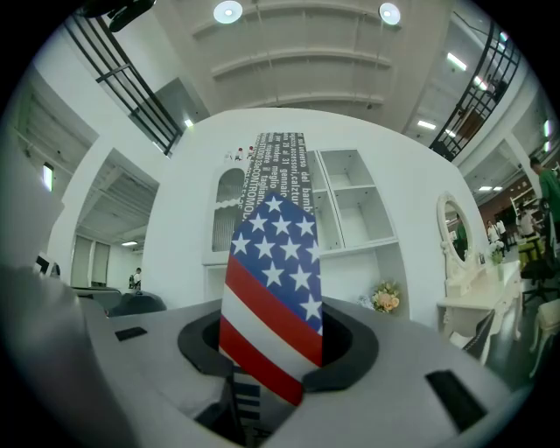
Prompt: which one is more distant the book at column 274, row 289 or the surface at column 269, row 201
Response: surface at column 269, row 201

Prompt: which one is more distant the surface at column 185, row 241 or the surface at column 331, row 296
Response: surface at column 185, row 241

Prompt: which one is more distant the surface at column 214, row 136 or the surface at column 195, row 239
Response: surface at column 214, row 136

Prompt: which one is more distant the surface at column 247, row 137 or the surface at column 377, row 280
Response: surface at column 247, row 137

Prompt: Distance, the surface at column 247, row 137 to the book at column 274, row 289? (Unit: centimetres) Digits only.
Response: 166.0

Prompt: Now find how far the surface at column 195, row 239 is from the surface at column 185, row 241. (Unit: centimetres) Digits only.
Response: 10.6

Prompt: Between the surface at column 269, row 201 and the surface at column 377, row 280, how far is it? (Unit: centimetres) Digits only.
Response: 93.0

